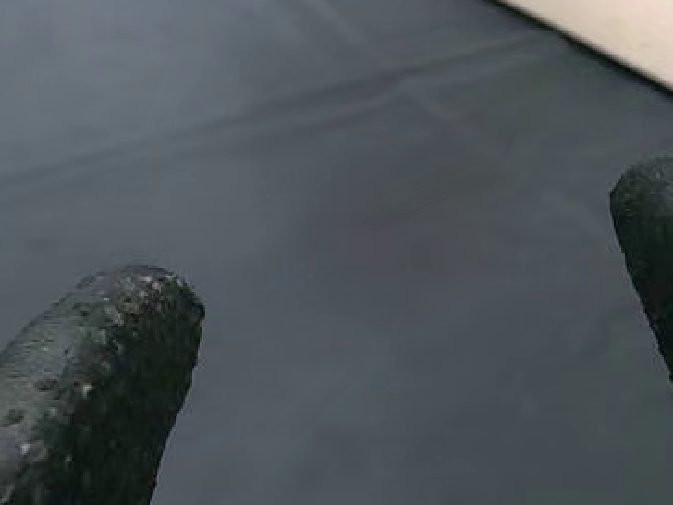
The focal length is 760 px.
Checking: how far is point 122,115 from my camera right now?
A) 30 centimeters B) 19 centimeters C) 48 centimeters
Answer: A) 30 centimeters
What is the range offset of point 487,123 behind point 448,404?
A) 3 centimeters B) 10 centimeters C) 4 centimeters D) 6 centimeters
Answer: B) 10 centimeters
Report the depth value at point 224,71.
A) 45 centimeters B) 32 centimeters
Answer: B) 32 centimeters
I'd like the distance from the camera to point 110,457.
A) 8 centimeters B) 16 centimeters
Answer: A) 8 centimeters
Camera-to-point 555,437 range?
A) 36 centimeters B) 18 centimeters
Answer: B) 18 centimeters
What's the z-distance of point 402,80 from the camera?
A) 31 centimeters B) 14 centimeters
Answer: A) 31 centimeters
